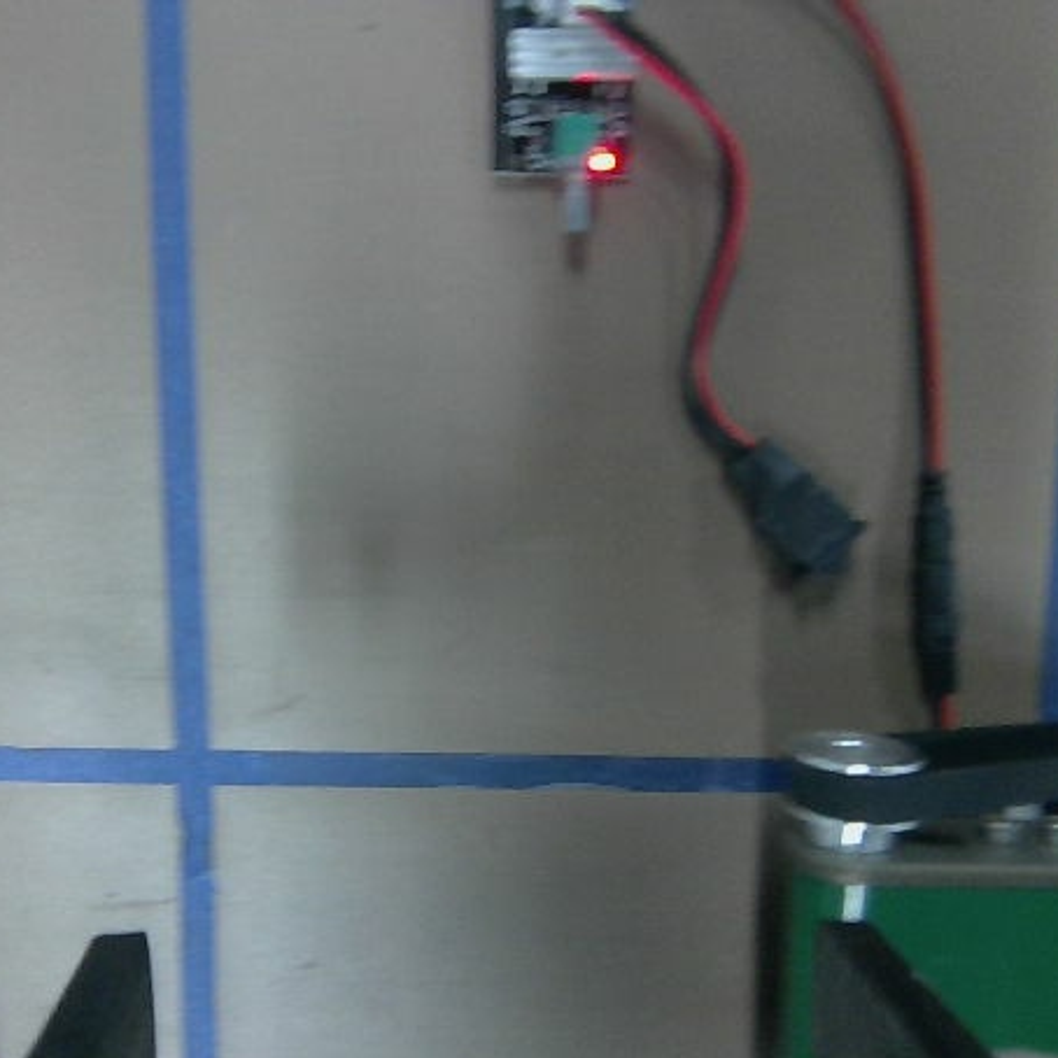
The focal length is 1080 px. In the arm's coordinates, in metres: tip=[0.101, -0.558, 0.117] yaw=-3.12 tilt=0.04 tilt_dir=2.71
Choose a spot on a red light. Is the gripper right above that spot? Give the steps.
Red light: at (602, 161)
Going straight down, the gripper lands at: (425, 724)
Error right in the picture ≈ 0.045 m
Error up in the picture ≈ 0.139 m
Picture right, in the arm's axes = (cos(yaw), sin(yaw)) = (cos(-3.12), sin(-3.12)) = (-1.000, -0.022)
Picture up, in the arm's axes = (-sin(yaw), cos(yaw)) = (0.022, -1.000)
Move = error right × picture right + error up × picture up = 0.045 × (-1.000, -0.022) + 0.139 × (0.022, -1.000) = (-0.042, -0.140) m
Target = tip + move = (0.101, -0.558) + (-0.042, -0.140) = (0.059, -0.698) m
Distance to move = √((-0.042)² + (-0.140)²) = 0.146 m
Lined up (within 0.02 m)? 0.146 ≥ 0.02, so no
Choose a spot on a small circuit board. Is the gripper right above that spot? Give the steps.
Small circuit board: at (560, 71)
Going straight down, the gripper lands at: (425, 724)
Error right in the picture ≈ 0.034 m
Error up in the picture ≈ 0.159 m
Picture right, in the arm's axes = (cos(yaw), sin(yaw)) = (cos(-3.12), sin(-3.12)) = (-1.000, -0.022)
Picture up, in the arm's axes = (-sin(yaw), cos(yaw)) = (0.022, -1.000)
Move = error right × picture right + error up × picture up = 0.034 × (-1.000, -0.022) + 0.159 × (0.022, -1.000) = (-0.031, -0.160) m
Target = tip + move = (0.101, -0.558) + (-0.031, -0.160) = (0.070, -0.718) m
Distance to move = √((-0.031)² + (-0.160)²) = 0.163 m
Lined up (within 0.02 m)? 0.163 ≥ 0.02, so no
